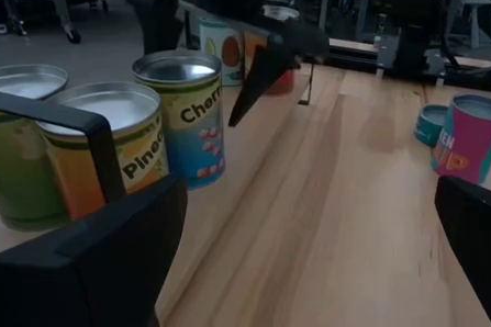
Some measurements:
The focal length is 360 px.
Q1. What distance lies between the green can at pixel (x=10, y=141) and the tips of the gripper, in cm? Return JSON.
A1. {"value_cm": 20.6}

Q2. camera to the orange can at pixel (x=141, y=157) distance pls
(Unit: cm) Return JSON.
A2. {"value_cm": 21.1}

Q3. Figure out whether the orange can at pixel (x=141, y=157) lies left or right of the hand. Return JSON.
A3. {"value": "left"}

